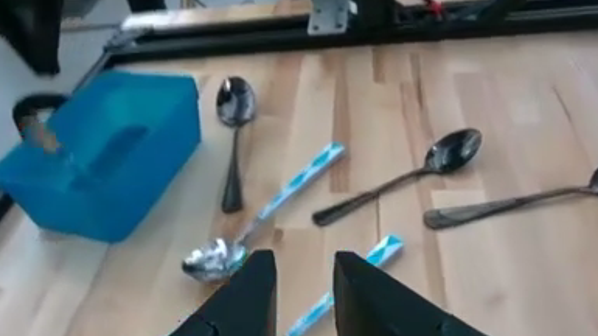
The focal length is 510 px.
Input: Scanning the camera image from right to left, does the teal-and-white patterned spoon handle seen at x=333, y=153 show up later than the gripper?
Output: no
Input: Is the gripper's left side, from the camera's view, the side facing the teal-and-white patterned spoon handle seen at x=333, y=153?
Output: no
